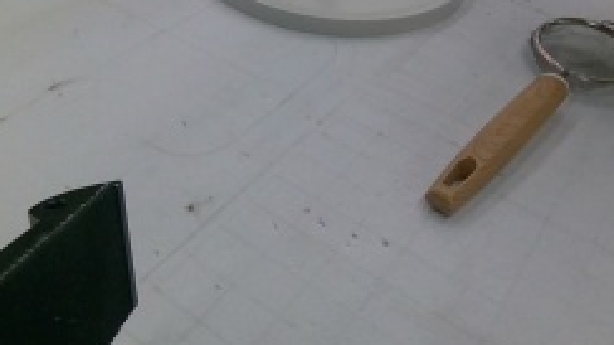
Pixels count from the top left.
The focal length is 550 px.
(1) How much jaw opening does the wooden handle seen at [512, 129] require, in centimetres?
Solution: 2.1 cm.
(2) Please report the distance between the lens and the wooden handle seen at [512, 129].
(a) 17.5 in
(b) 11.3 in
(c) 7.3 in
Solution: b
